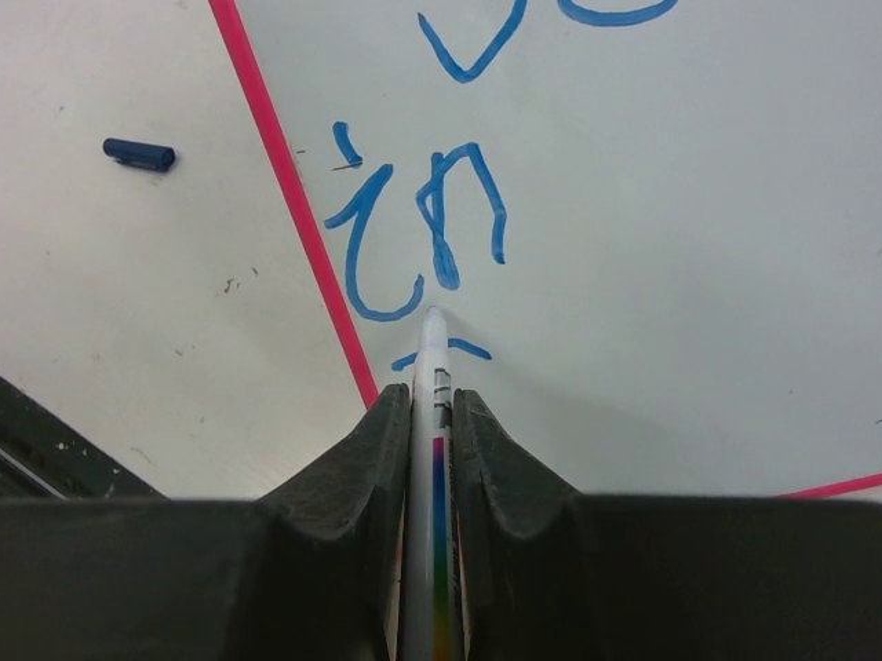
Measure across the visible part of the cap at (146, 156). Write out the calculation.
Actual size ≈ 4.3 cm
Edges: (104, 150), (175, 161)
Apparent size = √((175 − 104)² + (161 − 150)²) = 72 px
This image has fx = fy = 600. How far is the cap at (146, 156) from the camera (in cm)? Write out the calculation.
Distance = focal length × actual size / apparent size = 600 × 4.3 / 72 = 35.8 cm
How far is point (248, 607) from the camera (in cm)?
3.4
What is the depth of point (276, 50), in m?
0.144
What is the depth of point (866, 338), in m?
0.208
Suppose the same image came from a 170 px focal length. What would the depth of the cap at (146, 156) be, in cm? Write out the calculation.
Distance = focal length × actual size / apparent size = 170 × 4.3 / 72 = 10.2 cm
